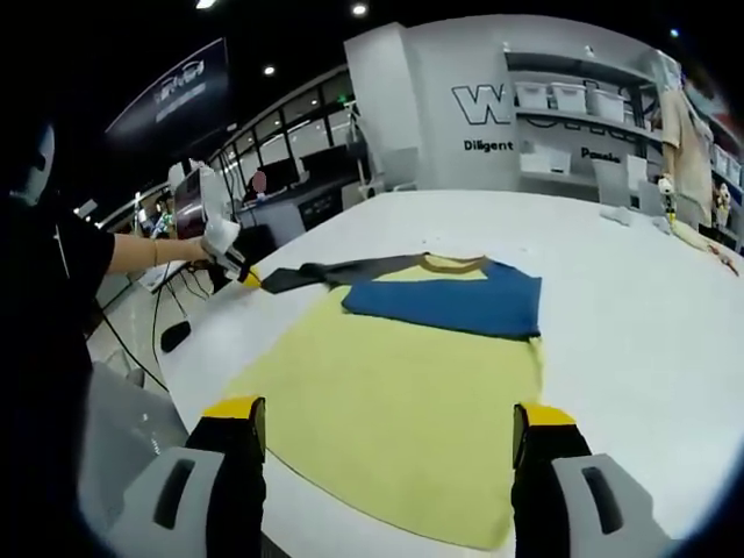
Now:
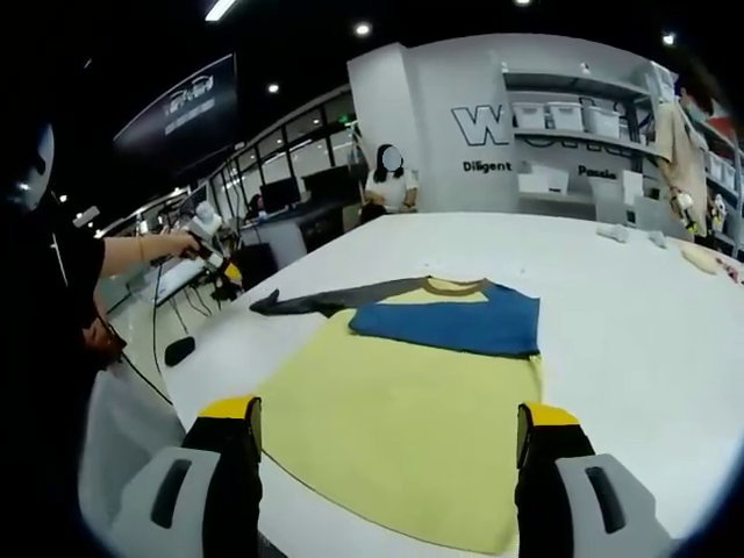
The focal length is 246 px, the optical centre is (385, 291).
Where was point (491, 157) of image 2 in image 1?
[492, 136]
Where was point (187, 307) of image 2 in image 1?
[184, 291]
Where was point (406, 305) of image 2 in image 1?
[402, 282]
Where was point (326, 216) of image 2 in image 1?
[324, 196]
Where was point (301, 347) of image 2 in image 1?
[294, 327]
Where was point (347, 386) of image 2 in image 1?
[338, 367]
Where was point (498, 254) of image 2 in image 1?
[498, 231]
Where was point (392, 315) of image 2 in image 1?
[387, 293]
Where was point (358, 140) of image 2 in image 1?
[357, 119]
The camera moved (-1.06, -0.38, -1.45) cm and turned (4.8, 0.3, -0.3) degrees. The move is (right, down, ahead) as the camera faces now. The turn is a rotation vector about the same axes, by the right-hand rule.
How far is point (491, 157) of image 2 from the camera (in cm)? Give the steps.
Match in image 1: (492, 136)
Lens distortion: too large to triangulate
Depth ≈ 212.7 cm
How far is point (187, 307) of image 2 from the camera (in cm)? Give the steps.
Match in image 1: (184, 291)
Lens distortion: too large to triangulate
Depth ≈ 273.6 cm
